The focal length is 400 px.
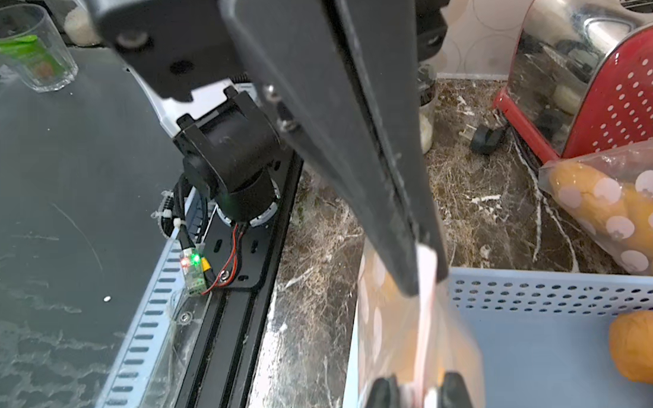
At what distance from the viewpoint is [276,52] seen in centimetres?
9.0

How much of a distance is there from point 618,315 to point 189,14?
0.432 metres

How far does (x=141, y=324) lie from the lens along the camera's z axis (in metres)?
0.458

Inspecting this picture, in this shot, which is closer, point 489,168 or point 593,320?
point 593,320

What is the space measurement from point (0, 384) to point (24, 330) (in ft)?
0.149

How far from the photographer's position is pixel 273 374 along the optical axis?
410mm

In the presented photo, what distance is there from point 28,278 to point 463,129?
0.528m

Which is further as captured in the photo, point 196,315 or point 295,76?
point 196,315

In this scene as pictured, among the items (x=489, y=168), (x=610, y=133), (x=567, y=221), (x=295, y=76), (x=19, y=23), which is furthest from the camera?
(x=19, y=23)

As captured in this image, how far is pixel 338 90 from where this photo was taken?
91mm

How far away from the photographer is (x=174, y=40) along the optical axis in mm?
104

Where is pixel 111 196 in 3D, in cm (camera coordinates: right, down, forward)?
(-25.0, -1.2, 55.8)

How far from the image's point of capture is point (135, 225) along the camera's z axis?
528mm

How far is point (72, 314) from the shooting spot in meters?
0.476

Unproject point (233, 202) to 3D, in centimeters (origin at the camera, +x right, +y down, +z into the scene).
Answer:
(-9.1, -0.4, 45.6)

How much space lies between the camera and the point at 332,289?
1.457 feet

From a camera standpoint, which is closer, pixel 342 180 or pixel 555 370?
pixel 342 180

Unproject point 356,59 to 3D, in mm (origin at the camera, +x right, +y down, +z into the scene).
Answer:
(8, -32, 92)

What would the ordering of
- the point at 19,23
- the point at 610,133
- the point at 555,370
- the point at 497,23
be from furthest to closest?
the point at 19,23 → the point at 497,23 → the point at 610,133 → the point at 555,370

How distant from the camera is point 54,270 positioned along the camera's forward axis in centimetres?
50.9

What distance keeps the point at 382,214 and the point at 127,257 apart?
470 mm

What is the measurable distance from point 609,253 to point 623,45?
7.84 inches

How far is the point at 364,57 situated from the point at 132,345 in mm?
431
